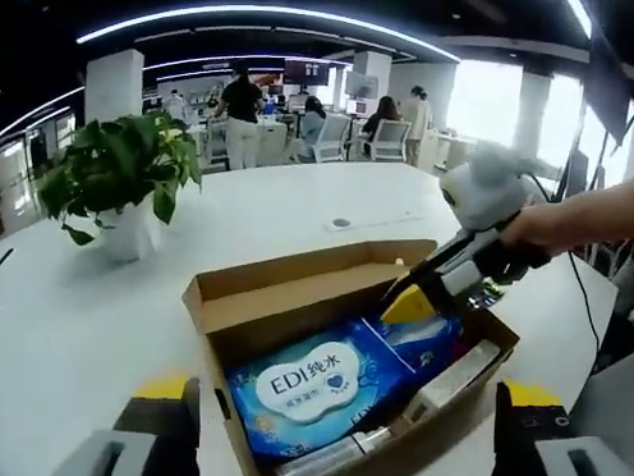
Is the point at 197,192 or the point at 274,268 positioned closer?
the point at 274,268

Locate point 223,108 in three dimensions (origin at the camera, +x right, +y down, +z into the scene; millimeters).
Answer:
(-1042, -1402, 2550)

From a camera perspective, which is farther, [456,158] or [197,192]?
[456,158]

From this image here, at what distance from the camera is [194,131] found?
9.136ft

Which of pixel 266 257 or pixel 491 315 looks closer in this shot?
pixel 491 315

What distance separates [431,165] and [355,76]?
1876 millimetres

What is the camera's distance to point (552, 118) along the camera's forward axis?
273.7 cm

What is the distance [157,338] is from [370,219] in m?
0.539

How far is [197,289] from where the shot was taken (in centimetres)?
33.5

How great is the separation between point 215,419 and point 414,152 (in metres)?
3.944

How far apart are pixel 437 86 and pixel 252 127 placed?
13.933ft

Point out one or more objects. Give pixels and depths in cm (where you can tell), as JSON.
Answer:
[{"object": "blue wipes pack", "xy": [309, 393], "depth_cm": 22.6}, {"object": "bare forearm", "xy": [618, 200]}, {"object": "cardboard box", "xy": [298, 297]}, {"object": "potted plant", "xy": [120, 186]}]

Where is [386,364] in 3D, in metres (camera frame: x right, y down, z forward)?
(0.071, 0.131, 0.252)

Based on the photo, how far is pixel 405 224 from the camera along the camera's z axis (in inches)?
25.87

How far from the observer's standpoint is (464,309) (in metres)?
0.285

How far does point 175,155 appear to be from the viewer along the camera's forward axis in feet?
1.497

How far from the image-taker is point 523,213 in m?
0.194

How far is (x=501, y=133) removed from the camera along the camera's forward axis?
361.9 cm
